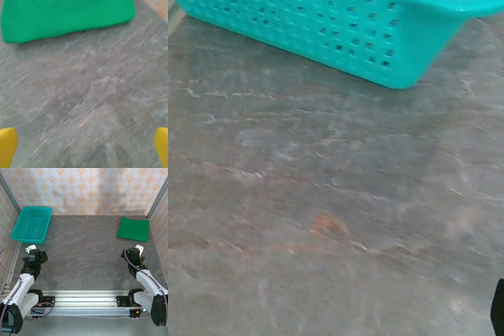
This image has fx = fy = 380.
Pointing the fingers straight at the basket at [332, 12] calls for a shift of 1.5 cm to the right and 5.3 cm up.
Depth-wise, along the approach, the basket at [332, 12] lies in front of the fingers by 15.1 cm.
